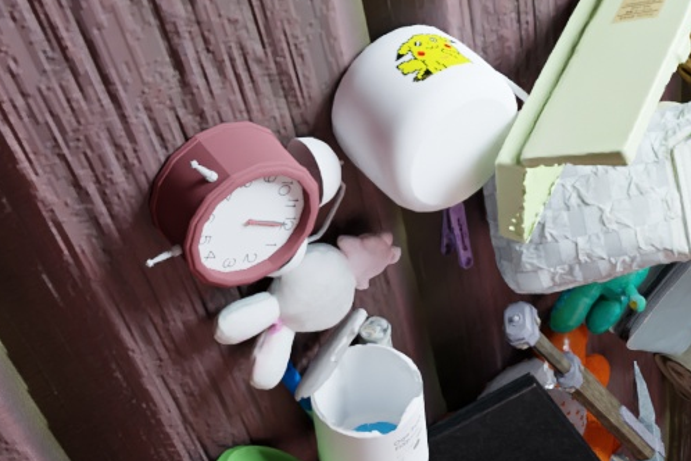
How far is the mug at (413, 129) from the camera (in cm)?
73.7
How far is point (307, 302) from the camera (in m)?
0.768
